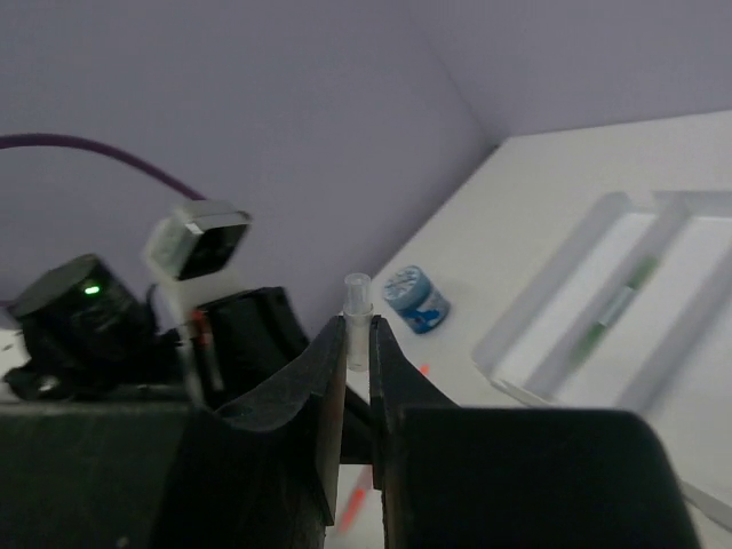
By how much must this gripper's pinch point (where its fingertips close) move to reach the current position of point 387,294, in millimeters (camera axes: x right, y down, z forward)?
(21, 12, 454)

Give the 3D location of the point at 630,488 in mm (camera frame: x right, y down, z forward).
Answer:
(17, 15, 30)

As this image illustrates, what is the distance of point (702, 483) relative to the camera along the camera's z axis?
292mm

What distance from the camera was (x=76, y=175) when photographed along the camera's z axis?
0.646 m

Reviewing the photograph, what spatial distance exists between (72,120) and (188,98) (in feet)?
0.536

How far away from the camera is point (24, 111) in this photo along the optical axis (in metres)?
0.617

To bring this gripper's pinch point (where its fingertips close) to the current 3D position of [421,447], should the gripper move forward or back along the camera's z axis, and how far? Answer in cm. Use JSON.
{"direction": "back", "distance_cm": 11.7}

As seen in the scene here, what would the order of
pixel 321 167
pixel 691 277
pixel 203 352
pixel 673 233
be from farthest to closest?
pixel 321 167 → pixel 673 233 → pixel 691 277 → pixel 203 352

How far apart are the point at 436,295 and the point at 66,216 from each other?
54.6 centimetres

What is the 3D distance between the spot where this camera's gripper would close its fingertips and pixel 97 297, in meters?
0.202

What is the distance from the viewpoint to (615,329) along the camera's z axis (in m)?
0.418

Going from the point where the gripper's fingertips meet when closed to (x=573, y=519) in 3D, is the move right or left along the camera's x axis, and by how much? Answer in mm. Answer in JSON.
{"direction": "right", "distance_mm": 18}

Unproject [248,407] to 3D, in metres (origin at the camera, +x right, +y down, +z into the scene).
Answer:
(-0.022, 0.023, 0.076)

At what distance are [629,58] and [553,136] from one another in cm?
20.4

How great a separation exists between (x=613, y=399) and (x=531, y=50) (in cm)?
54.8

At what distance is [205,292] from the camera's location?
10.33 inches

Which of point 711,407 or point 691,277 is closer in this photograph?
point 711,407

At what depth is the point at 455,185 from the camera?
92.9 cm

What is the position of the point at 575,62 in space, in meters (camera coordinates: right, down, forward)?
(0.288, -0.301, 0.641)

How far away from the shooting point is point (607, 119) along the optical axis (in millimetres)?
675

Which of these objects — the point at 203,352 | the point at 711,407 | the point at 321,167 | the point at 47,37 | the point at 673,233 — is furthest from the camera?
the point at 321,167

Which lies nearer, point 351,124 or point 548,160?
point 548,160

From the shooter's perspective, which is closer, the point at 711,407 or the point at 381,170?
the point at 711,407

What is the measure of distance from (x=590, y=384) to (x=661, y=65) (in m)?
0.425

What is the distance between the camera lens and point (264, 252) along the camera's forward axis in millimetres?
789

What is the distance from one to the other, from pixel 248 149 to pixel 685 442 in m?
0.695

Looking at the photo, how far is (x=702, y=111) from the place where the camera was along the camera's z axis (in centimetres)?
55.8
